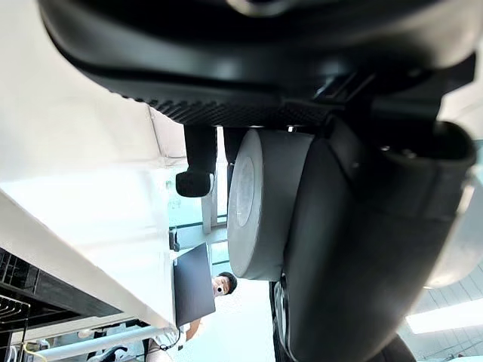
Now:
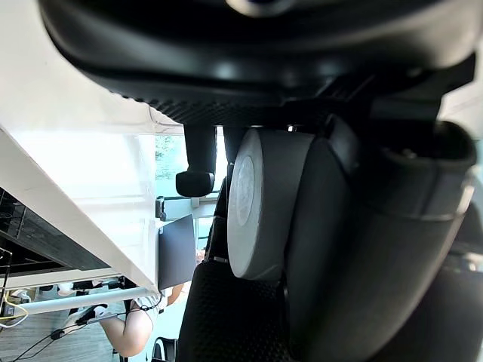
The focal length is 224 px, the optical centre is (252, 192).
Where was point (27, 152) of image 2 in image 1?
[40, 218]
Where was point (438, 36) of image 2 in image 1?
on the gripper
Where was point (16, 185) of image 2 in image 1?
[29, 250]
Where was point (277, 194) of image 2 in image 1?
moved
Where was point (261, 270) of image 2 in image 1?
on the gripper
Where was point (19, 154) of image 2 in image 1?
[32, 221]
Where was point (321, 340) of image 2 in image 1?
on the gripper
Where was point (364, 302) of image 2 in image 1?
on the gripper
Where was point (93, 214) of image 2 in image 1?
[109, 266]
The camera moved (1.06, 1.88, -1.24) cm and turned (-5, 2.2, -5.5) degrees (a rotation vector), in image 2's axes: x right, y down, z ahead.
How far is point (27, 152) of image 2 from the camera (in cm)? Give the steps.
In image 1: (40, 218)
Lens distortion: small
Without the rotation = (40, 218) rotated by (5, -2.2, 5.5) degrees = (23, 177)
Disparity in y = 177 - 152 = 25 px
Pixels from centre = 177 - 192 = -15 px
Depth = (focal length · move down - pixels from centre · move ahead) / disparity = (224 · 1.88 - (-15) · (-1.24)) / 25 = (421.12 - 18.6) / 25 = 402.52 / 25 = 16.1 cm
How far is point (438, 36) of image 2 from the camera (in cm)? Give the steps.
In image 1: it moves with the camera, so can't triangulate
Depth ≈ 3.9 cm
